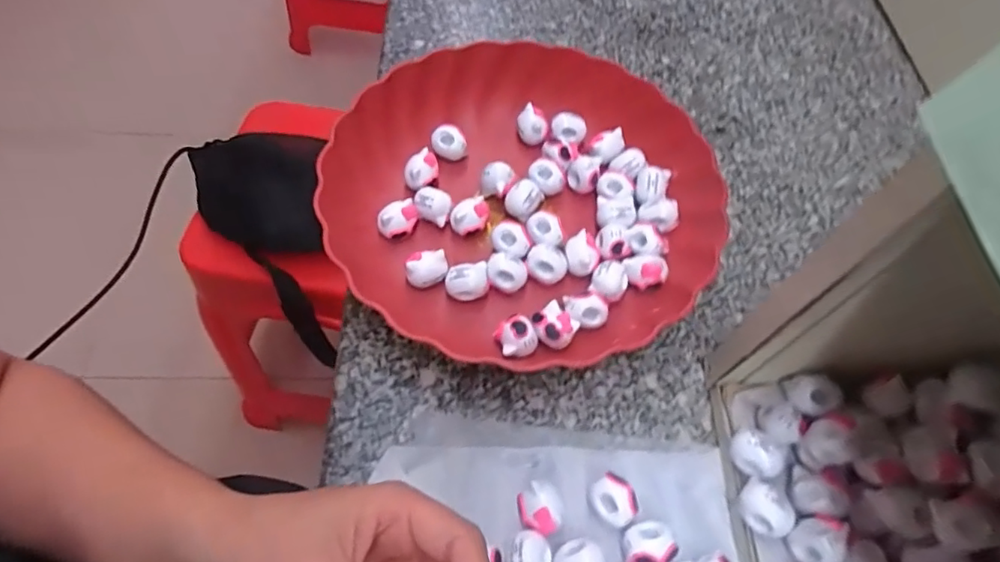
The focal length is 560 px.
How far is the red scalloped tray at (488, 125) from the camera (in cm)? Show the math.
Opposite edges: (315, 206), (727, 206)
True size ≈ 26.8 cm
Size in pixels = 727 - 315 = 412 px
Distance from the camera = focal length * true size / size in pixels = 560 * 26.8 / 412 = 36.4 cm
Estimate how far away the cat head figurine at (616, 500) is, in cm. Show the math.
Opposite edges: (597, 479), (632, 521)
True size ≈ 2.7 cm
Size in pixels = sqrt((632 - 597)^2 + (521 - 479)^2) = 55 px
Distance from the camera = focal length * true size / size in pixels = 560 * 2.7 / 55 = 27.5 cm
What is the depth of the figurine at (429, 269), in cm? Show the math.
Opposite edges: (404, 269), (448, 269)
True size ≈ 2.7 cm
Size in pixels = 448 - 404 = 44 px
Distance from the camera = focal length * true size / size in pixels = 560 * 2.7 / 44 = 34.4 cm
